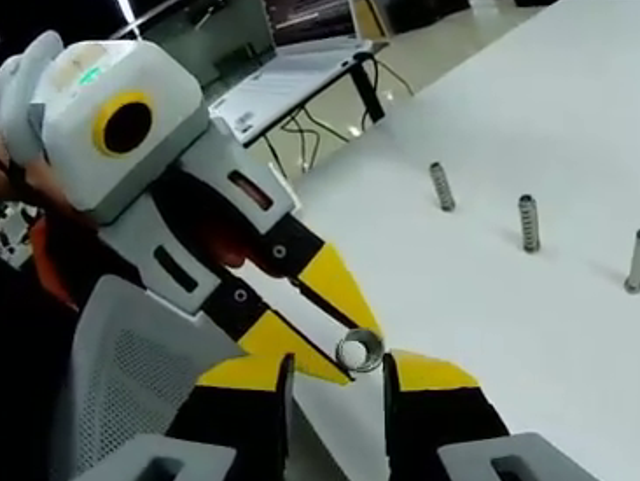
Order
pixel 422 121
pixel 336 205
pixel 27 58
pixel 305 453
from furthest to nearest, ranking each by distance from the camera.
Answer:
pixel 422 121, pixel 336 205, pixel 305 453, pixel 27 58

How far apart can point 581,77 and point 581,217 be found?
0.329 m

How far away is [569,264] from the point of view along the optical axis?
26.2cm

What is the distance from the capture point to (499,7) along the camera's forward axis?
3.635 meters

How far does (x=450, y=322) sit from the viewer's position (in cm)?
28.9

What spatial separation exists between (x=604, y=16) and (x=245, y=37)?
221.79 inches

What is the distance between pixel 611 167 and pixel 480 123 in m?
0.224

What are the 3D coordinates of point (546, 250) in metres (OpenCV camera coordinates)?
(0.200, 0.015, 0.285)

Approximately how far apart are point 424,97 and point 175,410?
2.104ft

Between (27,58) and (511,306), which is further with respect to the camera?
(511,306)

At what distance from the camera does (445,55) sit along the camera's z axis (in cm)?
307.0

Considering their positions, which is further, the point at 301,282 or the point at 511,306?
the point at 511,306

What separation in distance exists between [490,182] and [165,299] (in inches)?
14.29

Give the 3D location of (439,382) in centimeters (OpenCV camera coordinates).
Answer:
(3.1, 3.8, 9.0)

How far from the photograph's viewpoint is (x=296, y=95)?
501 mm

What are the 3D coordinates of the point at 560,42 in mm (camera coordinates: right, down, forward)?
(497, -390, 561)

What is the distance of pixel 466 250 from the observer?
335 mm

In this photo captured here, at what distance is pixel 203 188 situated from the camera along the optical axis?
16.6 centimetres

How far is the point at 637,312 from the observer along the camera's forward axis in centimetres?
19.7

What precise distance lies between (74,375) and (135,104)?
7.73 inches

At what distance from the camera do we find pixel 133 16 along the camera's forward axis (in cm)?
451.1

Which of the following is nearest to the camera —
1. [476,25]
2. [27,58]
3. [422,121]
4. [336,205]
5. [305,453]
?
[27,58]

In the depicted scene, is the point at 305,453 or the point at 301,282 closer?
the point at 301,282
